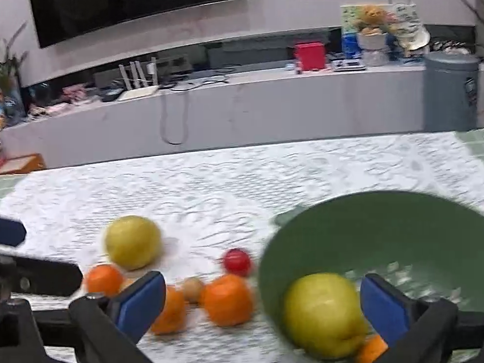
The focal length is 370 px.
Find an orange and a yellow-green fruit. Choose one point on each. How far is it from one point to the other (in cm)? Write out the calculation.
Orange: at (226, 300), depth ~ 29.5 cm
Yellow-green fruit: at (322, 315), depth ~ 23.9 cm
Gap in the image plane ~ 7.0 cm
Depth gap = 29.5 - 23.9 = 5.6 cm
Total distance = sqrt(gap in the image plane**2 + depth gap**2) = sqrt(7.0**2 + 5.6**2) = 9.0 cm
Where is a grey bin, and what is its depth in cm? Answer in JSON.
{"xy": [451, 80], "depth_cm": 128.8}
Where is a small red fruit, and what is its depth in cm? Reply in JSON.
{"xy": [238, 262], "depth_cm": 35.5}
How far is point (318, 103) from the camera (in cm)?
160.7
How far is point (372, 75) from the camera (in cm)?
152.3
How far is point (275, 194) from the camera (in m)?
0.503
